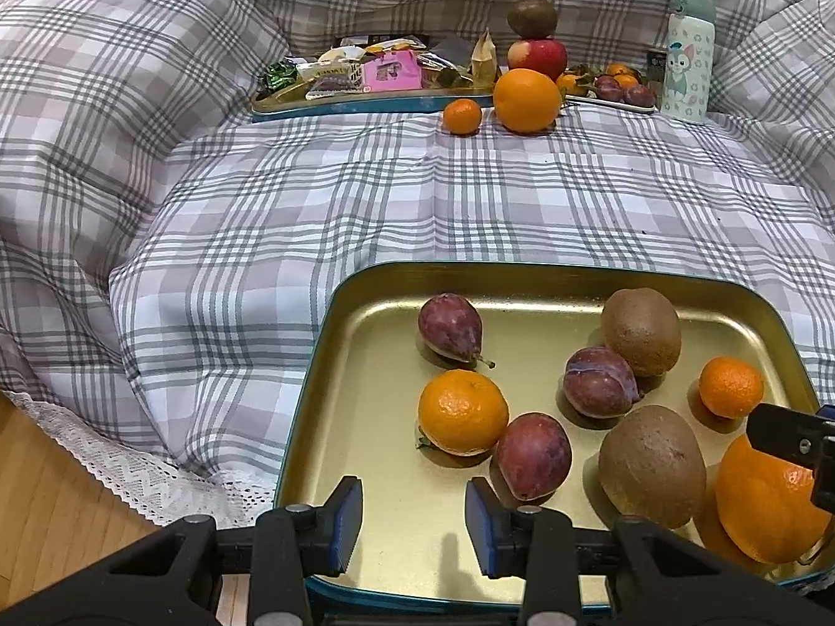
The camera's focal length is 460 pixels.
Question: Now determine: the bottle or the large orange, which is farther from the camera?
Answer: The bottle.

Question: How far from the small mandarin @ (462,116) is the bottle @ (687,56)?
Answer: Around 0.329 m.

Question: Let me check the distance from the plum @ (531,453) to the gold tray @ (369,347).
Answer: Around 0.129 m.

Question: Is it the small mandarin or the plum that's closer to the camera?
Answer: The plum.

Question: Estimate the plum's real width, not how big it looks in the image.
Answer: Around 0.037 m.

